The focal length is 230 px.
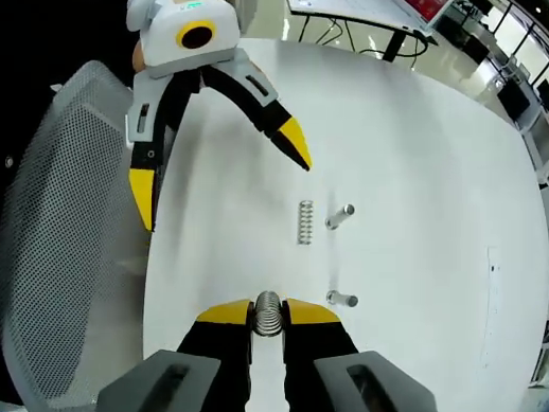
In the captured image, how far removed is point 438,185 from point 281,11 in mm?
2636

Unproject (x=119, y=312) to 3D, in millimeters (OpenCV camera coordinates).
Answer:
(-198, 141, 216)

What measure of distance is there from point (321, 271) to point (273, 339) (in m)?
0.096

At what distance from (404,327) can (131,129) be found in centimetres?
37.3

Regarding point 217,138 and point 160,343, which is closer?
point 160,343

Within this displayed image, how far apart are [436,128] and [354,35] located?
2127 millimetres

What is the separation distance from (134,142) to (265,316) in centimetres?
15.3

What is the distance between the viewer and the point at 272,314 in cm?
10.8

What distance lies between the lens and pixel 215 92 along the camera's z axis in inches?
13.07

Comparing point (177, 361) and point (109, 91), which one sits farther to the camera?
point (109, 91)

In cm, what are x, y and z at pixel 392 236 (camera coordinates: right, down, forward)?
(16.1, 4.2, 27.4)

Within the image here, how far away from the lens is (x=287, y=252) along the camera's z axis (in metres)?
0.257

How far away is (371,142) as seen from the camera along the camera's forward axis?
1.057 feet

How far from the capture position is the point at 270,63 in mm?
369

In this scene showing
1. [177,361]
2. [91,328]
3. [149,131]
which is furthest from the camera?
[91,328]

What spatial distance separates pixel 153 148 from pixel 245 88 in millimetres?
91

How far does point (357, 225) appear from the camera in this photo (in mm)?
275

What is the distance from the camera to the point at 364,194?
290 millimetres

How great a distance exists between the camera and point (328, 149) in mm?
309

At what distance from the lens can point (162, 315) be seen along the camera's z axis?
8.60 inches

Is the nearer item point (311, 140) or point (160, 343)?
point (160, 343)

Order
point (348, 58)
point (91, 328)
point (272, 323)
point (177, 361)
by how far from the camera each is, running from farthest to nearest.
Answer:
1. point (348, 58)
2. point (91, 328)
3. point (272, 323)
4. point (177, 361)

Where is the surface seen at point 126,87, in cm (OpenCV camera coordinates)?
(-18.2, -14.9, 20.7)
